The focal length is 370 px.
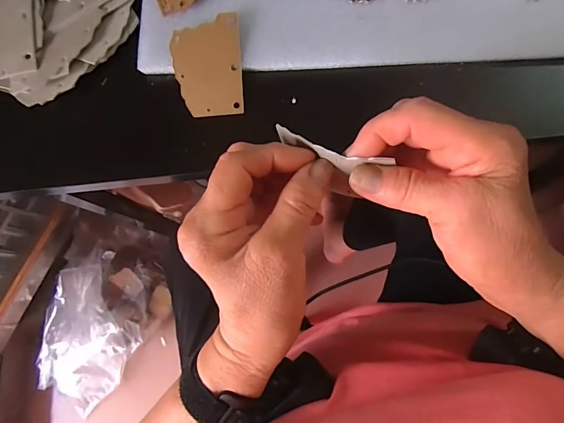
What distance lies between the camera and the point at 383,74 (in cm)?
28.9

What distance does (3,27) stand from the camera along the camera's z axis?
322 mm

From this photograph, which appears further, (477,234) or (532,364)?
(532,364)

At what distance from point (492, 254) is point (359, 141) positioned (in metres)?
0.091

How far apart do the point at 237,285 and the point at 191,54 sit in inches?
7.88

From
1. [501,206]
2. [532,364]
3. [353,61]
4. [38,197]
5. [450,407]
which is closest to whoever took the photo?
[501,206]

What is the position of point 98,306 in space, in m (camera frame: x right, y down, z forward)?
(-0.456, 0.241, 0.971)

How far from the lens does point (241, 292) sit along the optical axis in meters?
0.201

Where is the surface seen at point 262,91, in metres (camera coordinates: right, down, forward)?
(-0.013, -0.095, 0.300)

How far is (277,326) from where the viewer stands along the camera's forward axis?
209 mm

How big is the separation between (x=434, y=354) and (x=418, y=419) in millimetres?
74

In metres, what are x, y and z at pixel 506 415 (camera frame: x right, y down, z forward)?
(0.119, 0.107, 0.184)

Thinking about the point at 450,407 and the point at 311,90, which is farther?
the point at 311,90

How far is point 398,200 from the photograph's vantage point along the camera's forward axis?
0.201 m

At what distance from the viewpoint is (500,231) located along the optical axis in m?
0.175

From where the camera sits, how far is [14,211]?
2.835 feet

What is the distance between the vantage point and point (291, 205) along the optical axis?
0.205 metres

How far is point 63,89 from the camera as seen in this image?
1.053 ft

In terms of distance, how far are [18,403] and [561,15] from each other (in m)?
1.284

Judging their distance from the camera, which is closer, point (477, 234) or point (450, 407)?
point (477, 234)

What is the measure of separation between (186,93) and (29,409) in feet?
3.532

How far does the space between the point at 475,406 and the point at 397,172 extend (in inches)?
5.34

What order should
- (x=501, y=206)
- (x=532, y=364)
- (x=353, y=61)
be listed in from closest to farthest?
(x=501, y=206) < (x=532, y=364) < (x=353, y=61)
